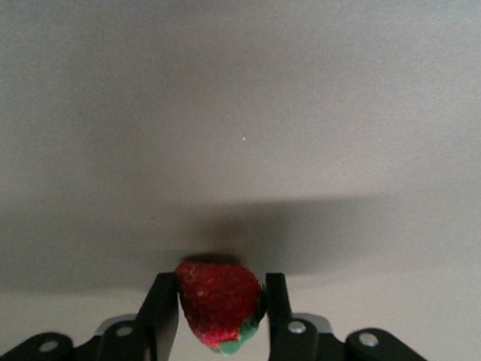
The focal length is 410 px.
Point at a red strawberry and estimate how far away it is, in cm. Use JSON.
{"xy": [219, 300], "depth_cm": 14.6}
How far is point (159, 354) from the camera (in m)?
0.129
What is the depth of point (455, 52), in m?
0.127
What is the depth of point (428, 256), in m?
0.170
